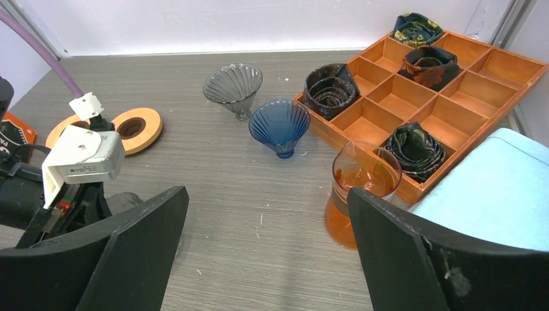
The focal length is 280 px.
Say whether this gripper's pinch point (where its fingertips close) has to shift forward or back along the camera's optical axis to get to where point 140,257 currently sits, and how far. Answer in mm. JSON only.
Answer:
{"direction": "back", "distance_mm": 52}

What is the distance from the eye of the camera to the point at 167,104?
622 mm

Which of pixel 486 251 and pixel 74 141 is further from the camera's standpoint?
pixel 74 141

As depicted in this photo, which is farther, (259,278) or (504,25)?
(504,25)

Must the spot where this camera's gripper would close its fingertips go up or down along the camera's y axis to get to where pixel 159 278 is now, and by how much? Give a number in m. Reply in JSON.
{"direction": "down", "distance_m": 0.031}

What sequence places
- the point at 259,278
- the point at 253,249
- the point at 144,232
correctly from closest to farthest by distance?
the point at 144,232, the point at 259,278, the point at 253,249

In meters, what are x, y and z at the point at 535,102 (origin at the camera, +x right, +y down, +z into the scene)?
(0.452, -0.096, 0.473)

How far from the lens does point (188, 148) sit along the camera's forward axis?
1.752 ft

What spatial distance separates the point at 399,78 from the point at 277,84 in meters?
0.243

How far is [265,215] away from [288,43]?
455 mm

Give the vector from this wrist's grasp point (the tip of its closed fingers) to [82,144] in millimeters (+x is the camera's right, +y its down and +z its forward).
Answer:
(-154, -30, 81)

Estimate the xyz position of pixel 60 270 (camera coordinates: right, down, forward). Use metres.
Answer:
(-0.046, 0.024, 0.061)

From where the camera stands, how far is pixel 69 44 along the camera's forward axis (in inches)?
32.36

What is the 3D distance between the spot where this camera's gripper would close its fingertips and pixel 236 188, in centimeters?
32.0

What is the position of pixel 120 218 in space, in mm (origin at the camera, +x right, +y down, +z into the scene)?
(-53, 21, 98)

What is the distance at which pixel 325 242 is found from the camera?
1.272 feet

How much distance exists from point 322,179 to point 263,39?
0.420m

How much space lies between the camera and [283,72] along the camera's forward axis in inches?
24.76

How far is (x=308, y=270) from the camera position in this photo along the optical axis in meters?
0.369

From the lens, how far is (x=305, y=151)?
0.487m

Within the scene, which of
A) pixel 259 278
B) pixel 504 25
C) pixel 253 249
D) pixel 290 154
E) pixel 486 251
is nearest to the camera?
pixel 486 251

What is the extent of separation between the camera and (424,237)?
0.079m

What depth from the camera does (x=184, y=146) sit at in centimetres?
53.7

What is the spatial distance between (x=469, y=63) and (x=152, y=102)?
0.661 m

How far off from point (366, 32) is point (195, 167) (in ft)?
1.580

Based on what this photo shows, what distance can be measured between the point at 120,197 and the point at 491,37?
2.539ft

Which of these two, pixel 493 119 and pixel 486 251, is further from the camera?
pixel 493 119
